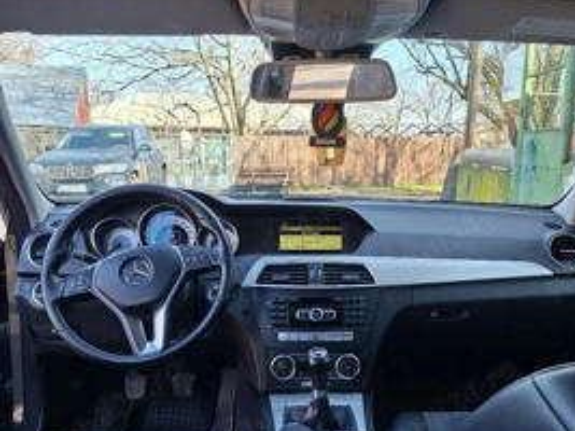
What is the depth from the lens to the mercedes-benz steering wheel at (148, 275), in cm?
116.8
